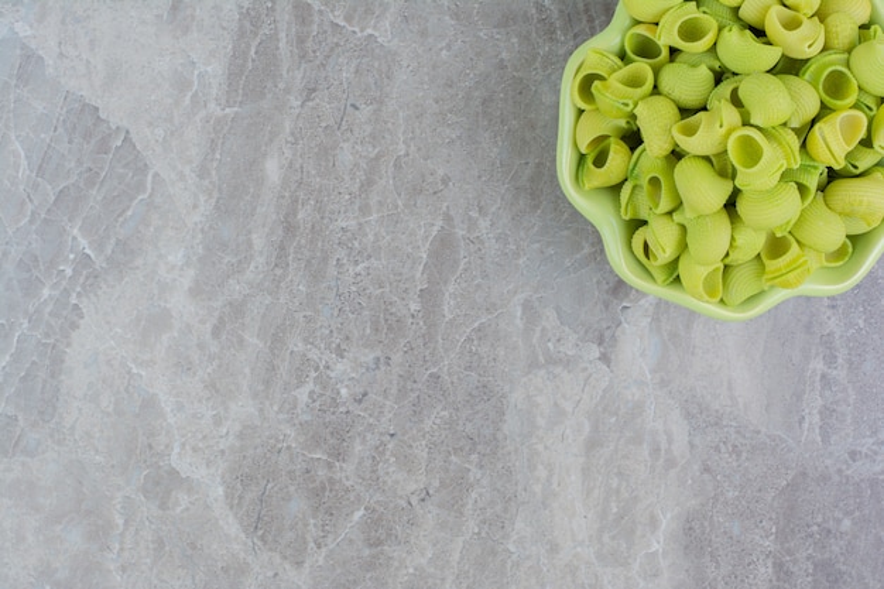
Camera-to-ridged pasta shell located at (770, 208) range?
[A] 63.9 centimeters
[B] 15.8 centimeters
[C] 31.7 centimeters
A
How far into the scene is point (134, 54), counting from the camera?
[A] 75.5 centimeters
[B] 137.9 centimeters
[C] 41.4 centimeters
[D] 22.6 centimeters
A
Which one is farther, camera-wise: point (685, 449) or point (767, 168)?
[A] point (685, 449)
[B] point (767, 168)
A
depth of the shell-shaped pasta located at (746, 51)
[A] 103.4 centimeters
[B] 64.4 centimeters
B
